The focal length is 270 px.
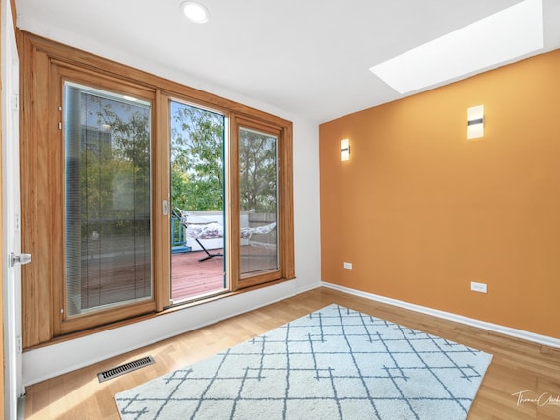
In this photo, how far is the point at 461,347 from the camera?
7.58ft

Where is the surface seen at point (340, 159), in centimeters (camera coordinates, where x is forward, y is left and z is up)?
(406, -91, 75)

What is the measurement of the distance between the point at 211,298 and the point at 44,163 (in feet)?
6.22

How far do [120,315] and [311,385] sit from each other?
173cm

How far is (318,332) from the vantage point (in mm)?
2670

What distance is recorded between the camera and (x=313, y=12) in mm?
1909

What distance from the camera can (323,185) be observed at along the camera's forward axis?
432 centimetres

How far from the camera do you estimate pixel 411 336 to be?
8.29ft

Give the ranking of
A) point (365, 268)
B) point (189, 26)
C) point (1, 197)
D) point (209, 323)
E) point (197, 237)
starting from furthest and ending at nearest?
point (197, 237) → point (365, 268) → point (209, 323) → point (189, 26) → point (1, 197)

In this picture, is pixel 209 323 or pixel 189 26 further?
pixel 209 323

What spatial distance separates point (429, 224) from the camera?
310cm

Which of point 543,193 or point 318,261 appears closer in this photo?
point 543,193

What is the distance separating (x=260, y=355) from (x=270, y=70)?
8.70 feet

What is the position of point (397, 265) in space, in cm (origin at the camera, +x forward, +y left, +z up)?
(339, -149, -70)

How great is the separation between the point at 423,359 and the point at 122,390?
2236 mm

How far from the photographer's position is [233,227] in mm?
3302

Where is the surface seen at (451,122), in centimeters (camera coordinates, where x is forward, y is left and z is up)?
(292, -188, 96)

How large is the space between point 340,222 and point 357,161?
0.93 m

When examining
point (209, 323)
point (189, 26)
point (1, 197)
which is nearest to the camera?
point (1, 197)

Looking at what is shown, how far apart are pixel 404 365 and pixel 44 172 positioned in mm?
3076

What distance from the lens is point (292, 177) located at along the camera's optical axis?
13.1 feet

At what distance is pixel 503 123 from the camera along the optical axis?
255cm
